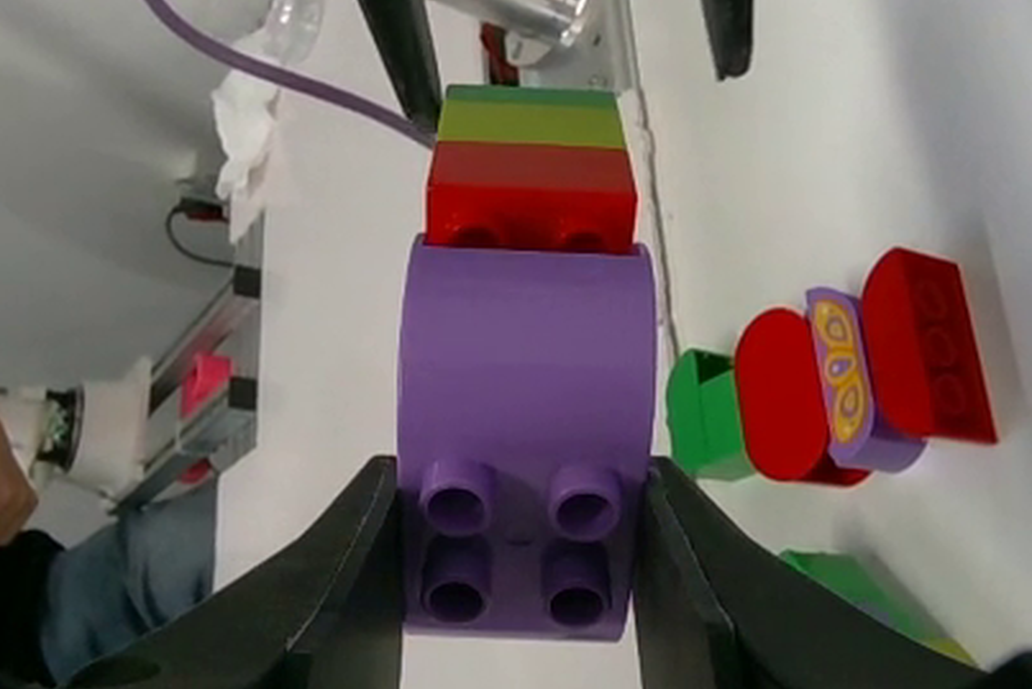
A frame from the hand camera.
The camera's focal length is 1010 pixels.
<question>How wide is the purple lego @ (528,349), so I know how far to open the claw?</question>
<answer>About 31 millimetres across.</answer>
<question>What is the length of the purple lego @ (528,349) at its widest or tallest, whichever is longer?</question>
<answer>Roughly 51 millimetres at its longest.</answer>
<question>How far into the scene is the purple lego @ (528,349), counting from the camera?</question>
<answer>Maybe 123 millimetres.</answer>
